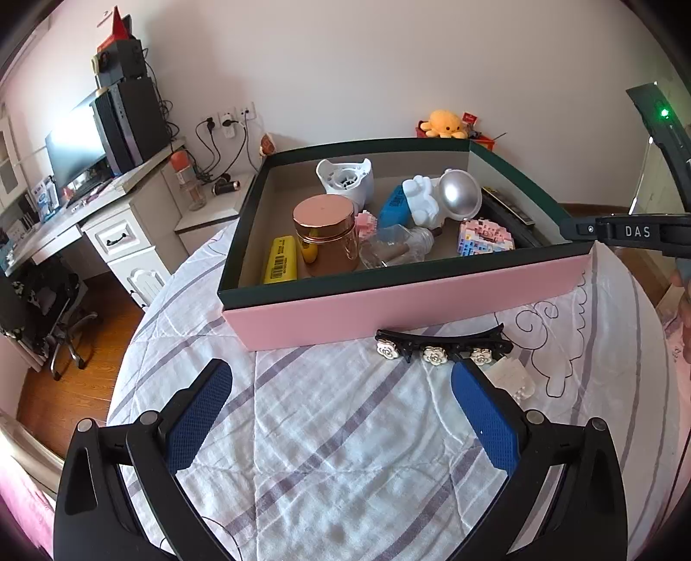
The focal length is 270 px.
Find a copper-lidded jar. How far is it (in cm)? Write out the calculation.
Pixel: (324, 219)
Edges: (298, 237), (355, 231)
Size in the image = √((355 − 298)² + (237 − 231)²) = 57 px
True size ≈ 4.1 cm
Distance = focal length × true size ÷ size in the image = 270 × 4.1 ÷ 57 = 19.4 cm
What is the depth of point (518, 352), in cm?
15.1
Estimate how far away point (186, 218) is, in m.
0.954
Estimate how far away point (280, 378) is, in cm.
16.0
